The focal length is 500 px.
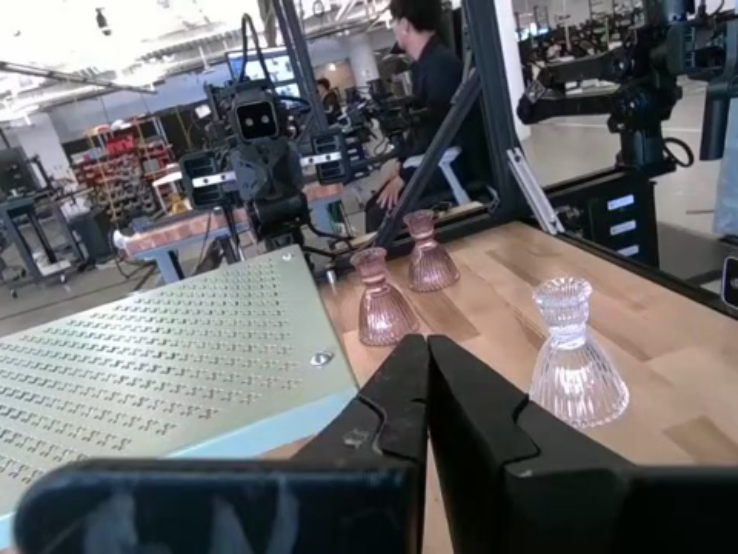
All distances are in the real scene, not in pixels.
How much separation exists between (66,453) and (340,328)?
424mm

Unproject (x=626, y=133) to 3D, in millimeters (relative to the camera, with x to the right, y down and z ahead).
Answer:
(432, -241, 820)

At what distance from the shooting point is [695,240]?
2.556 meters

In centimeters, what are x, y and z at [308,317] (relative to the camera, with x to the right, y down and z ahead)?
(-3.0, 2.1, 25.2)

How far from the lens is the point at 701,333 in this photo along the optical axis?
15.70 inches

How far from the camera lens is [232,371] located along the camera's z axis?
0.219 meters

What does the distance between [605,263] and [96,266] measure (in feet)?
14.678

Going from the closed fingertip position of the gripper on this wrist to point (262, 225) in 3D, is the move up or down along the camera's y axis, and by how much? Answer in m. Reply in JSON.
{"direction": "up", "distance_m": 0.094}

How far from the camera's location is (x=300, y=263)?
347 millimetres

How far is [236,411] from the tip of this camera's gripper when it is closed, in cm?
10.3

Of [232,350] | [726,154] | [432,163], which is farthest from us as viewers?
[726,154]

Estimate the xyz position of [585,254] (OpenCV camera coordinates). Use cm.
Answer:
(26.6, -2.7, 60.6)

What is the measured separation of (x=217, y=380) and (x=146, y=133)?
14.836ft

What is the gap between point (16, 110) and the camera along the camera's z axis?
4127mm

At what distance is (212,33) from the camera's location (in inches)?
159.91

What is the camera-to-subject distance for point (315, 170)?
2.015 feet

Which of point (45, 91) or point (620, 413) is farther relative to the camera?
point (45, 91)

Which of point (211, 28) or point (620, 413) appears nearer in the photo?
point (620, 413)

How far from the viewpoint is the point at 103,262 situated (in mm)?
4237

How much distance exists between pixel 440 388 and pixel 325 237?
2.532ft

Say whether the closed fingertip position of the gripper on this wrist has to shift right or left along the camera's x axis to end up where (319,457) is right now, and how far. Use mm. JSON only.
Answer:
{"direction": "left", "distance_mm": 19}

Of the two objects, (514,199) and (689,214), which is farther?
(689,214)

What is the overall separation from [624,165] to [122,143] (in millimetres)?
4216

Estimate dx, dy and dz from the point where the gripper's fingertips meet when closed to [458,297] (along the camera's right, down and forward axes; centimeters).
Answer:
(9.5, 0.5, 48.4)

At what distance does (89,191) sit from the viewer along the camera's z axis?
4110 mm

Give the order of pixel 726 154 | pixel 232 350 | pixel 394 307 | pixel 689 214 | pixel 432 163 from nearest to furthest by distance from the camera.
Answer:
pixel 232 350 → pixel 394 307 → pixel 432 163 → pixel 726 154 → pixel 689 214

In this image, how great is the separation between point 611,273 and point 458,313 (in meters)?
0.174
